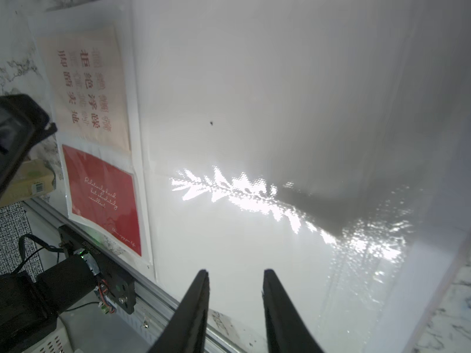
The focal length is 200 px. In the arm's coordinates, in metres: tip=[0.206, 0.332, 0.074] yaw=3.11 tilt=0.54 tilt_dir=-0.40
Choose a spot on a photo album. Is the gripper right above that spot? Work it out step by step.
Photo album: pixel (267, 92)
Going straight down, the gripper lands at: (272, 232)
Error right in the picture ≈ -0.006 m
Error up in the picture ≈ 0.084 m
Picture right, in the arm's axes = (cos(yaw), sin(yaw)) = (cos(3.11), sin(3.11)) = (-1.000, 0.032)
Picture up, in the arm's axes = (-sin(yaw), cos(yaw)) = (-0.032, -1.000)
Move = error right * picture right + error up * picture up = -0.006 * (-1.000, 0.032) + 0.084 * (-0.032, -1.000) = (0.003, -0.084) m
Goal = tip + move = (0.206, 0.332) + (0.003, -0.084) = (0.209, 0.248) m
Length of the move = sqrt(0.003^2 + (-0.084)^2) = 0.084 m
Lined up (within 0.02 m)? 0.084 >= 0.02, so no
